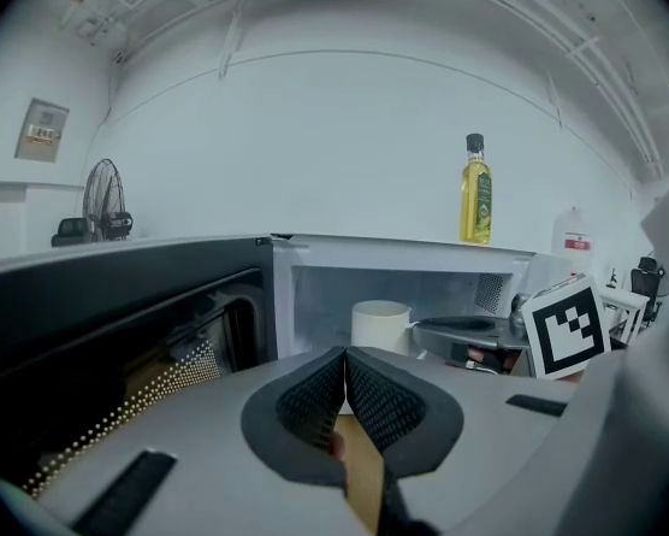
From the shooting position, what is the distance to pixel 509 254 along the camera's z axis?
0.169 m

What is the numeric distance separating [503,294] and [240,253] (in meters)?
0.303

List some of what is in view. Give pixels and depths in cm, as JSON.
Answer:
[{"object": "cup", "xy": [379, 323], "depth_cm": 20.6}]

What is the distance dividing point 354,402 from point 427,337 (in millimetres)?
122

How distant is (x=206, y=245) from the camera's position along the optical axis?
78mm

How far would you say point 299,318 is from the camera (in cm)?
36.9

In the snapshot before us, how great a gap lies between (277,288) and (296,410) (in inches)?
4.74

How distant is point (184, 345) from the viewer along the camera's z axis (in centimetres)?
7.6

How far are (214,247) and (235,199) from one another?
56.5cm

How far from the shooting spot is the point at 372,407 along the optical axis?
3.17 inches

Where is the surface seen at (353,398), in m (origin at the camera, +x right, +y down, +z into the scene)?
(0.011, 0.080, 0.098)

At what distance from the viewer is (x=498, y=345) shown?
0.127 m

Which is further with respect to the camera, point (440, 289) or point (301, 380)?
point (440, 289)

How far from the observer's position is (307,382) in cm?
7.3

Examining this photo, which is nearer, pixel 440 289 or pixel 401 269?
pixel 401 269

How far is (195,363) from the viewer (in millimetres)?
85

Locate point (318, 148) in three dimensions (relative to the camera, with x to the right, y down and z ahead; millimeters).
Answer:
(-54, -381, 513)

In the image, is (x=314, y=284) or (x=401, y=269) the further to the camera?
(x=314, y=284)
